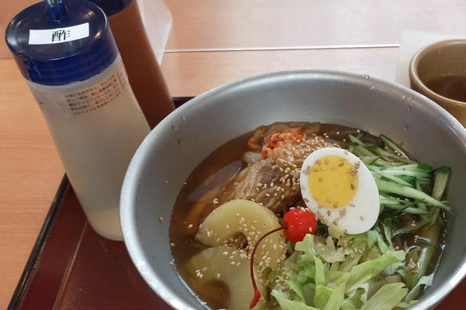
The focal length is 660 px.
Question: Work out whether the boiled egg half located at x=340, y=190 or the brown tea cup located at x=451, y=76 is the more distant one.
Answer: The brown tea cup

Question: To grasp the boiled egg half located at x=340, y=190, what opening width is needed?
Answer: Approximately 41 millimeters

Question: What's the actual width across the blue bottle cap located at x=61, y=42?
Answer: Approximately 55 millimeters

Question: Estimate the camera's range to the blue bottle cap located at x=61, y=42.
Answer: Approximately 336 millimeters

